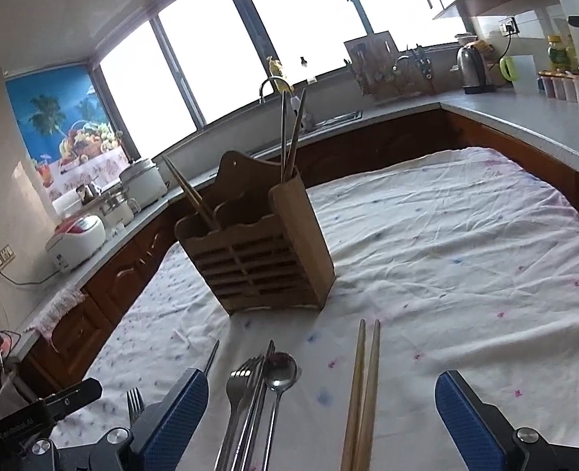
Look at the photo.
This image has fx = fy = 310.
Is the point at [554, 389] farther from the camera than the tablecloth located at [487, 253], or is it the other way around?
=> The tablecloth located at [487, 253].
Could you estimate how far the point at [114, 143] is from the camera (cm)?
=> 214.7 centimeters.
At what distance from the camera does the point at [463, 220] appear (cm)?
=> 35.7 centimeters.
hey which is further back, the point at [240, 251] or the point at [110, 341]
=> The point at [110, 341].
